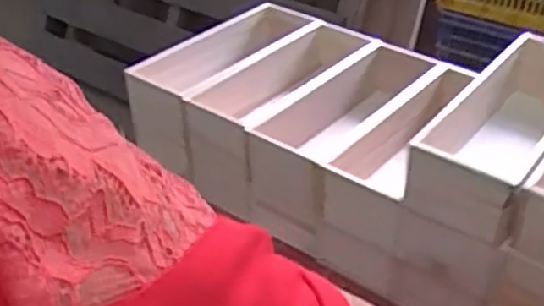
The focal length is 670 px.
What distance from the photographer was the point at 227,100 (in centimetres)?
107.6

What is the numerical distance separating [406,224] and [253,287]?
605 millimetres

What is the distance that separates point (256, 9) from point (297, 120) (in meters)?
0.33

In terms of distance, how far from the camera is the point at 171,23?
6.936 feet

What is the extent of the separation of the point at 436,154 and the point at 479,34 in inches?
53.23

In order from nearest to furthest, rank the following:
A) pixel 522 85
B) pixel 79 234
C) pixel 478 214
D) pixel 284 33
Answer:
1. pixel 79 234
2. pixel 478 214
3. pixel 522 85
4. pixel 284 33

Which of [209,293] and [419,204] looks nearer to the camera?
[209,293]

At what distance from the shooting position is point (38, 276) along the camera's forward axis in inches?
5.83

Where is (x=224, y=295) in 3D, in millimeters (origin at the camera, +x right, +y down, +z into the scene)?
(-15, 45, 214)

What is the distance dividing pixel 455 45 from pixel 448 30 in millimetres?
50

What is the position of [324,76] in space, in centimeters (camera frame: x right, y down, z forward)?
(8.4, -12.1, 106.8)

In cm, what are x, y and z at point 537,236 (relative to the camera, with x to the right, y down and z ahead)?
(28.0, 8.8, 68.8)

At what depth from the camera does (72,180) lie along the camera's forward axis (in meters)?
0.16

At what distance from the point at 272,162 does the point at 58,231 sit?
2.434 feet

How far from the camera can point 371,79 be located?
114.2cm

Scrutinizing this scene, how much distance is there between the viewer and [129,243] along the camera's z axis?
0.18 m

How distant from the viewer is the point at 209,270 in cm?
20.9

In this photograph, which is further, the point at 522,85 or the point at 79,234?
the point at 522,85

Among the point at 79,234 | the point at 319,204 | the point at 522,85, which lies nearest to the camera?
the point at 79,234

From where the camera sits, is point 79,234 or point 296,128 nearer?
point 79,234

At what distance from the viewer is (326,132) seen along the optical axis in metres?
1.08

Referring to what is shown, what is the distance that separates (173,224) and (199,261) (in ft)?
0.05

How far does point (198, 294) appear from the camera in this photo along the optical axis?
0.661 feet
